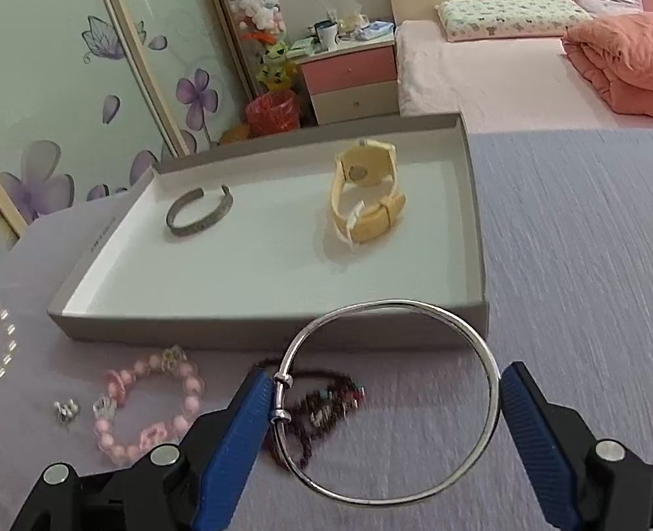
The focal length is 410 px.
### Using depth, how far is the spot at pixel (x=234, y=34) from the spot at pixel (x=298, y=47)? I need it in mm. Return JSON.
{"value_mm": 455}

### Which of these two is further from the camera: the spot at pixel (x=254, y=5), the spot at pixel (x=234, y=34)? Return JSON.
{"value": "spot at pixel (x=234, y=34)"}

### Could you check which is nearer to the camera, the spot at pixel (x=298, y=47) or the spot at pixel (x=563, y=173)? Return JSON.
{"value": "spot at pixel (x=563, y=173)"}

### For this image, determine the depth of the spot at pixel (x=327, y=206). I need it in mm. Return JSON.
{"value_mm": 318}

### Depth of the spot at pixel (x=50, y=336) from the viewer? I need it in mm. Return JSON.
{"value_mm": 316}

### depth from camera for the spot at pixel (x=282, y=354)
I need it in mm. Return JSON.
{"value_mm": 230}

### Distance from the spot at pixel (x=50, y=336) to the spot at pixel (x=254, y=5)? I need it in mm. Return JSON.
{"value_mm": 1914}

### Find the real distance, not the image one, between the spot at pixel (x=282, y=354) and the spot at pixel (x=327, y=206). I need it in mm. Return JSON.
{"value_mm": 134}

